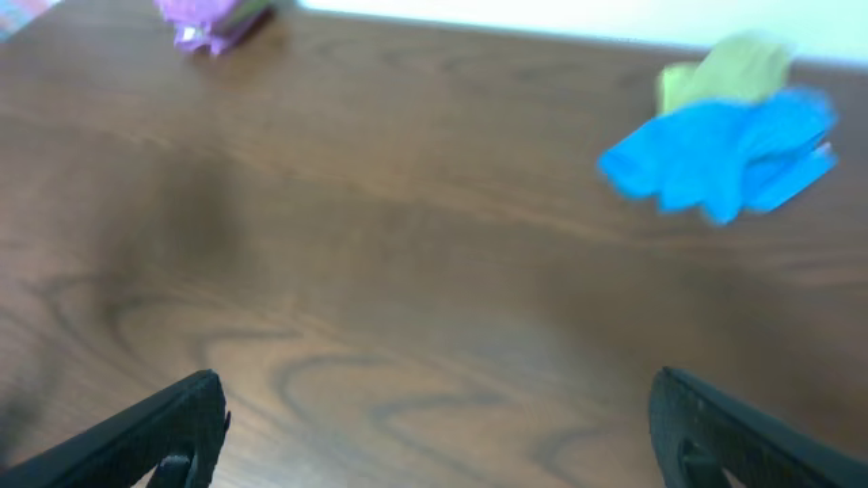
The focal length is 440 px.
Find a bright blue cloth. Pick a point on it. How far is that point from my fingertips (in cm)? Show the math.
Where the fingertips would meet: at (429, 403), depth ≈ 9.5 cm
Bright blue cloth: at (724, 156), depth ≈ 42.1 cm
Forward = object depth − fingertip depth = 42.1 − 9.5 = 32.6 cm
Right of the fingertips ≈ 28.5 cm
Down from the fingertips ≈ -11.7 cm
Straight-line distance = √(forward² + right² + down²) = √(32.6² + 28.5² + (-11.7)²) = 44.9 cm
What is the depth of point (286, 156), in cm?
55.4
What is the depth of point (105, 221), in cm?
52.1
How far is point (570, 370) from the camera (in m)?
0.375
